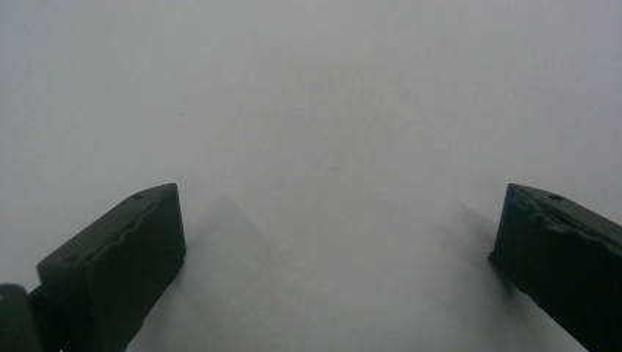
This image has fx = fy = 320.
how far away is point (x=289, y=165) from the camera in this shot
Answer:
Around 11.6 cm
what's the real distance point (x=346, y=181) to point (x=289, y=165)
Answer:
Around 2.1 cm
Camera distance of point (x=187, y=181)?
Answer:
Around 11.3 cm
distance camera point (x=346, y=181)
Answer:
Around 11.3 cm
Need depth of point (x=392, y=99) from the camera.
Answer:
Around 12.6 cm
How far away does point (x=311, y=176) sit from the point where this was shot?
Answer:
Around 11.4 cm
Depth estimate for point (x=515, y=159), please.
Answer:
Around 11.4 cm
Depth of point (x=423, y=260) from the viewer?
Answer:
Around 10.0 cm
